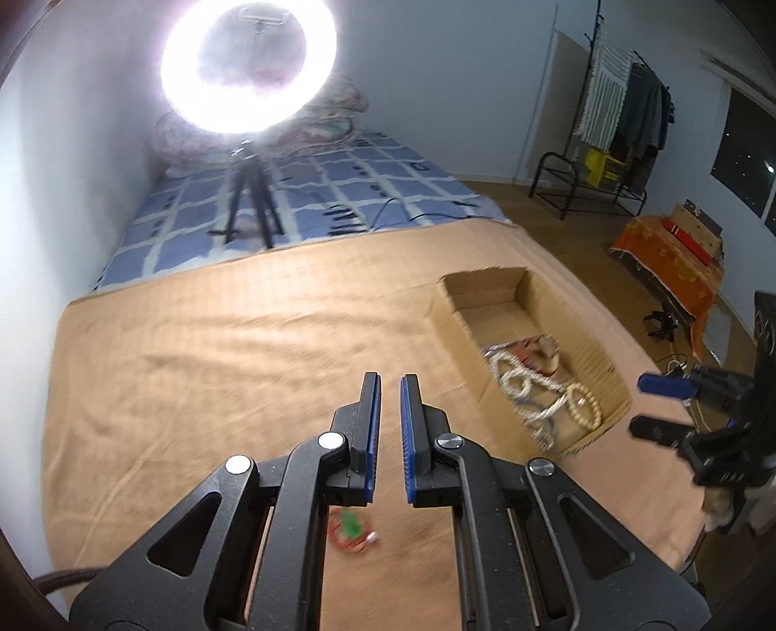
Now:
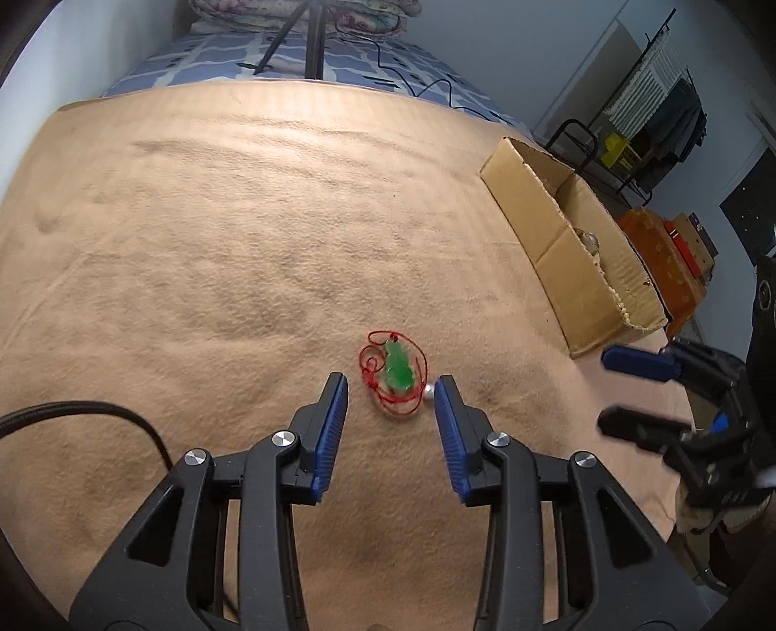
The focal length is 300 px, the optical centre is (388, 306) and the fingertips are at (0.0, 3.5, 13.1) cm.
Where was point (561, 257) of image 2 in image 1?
[492, 404]
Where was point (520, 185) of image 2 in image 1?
[455, 333]
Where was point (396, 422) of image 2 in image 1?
[351, 556]
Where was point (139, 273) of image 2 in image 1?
[182, 475]
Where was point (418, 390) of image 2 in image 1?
[365, 536]
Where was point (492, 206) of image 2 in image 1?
[439, 350]
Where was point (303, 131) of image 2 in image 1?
[267, 327]
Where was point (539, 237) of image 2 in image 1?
[476, 382]
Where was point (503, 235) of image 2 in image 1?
[447, 382]
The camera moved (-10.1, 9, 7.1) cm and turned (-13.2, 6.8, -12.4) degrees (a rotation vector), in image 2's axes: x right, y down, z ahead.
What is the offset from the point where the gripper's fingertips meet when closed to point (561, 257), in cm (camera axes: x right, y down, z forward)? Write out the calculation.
Match in image 1: (492, 404)
Lens distortion: too large to triangulate
Estimated depth ≈ 23.5 cm
Right of the camera ≈ 15.6 cm
Down from the camera ≈ -4.5 cm
Offset = (right, down, depth) - fingertips = (15.6, -4.5, 23.5) - (0.0, 3.5, 13.1) = (15.6, -8.0, 10.4) cm
Between the fingers? no
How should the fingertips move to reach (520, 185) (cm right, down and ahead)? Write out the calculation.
Match in image 1: (455, 333)
Lens distortion: too large to triangulate
Estimated depth ≈ 27.4 cm
Right of the camera ≈ 13.8 cm
Down from the camera ≈ -12.7 cm
Offset = (right, down, depth) - fingertips = (13.8, -12.7, 27.4) - (0.0, 3.5, 13.1) = (13.8, -16.2, 14.3) cm
Between the fingers? no
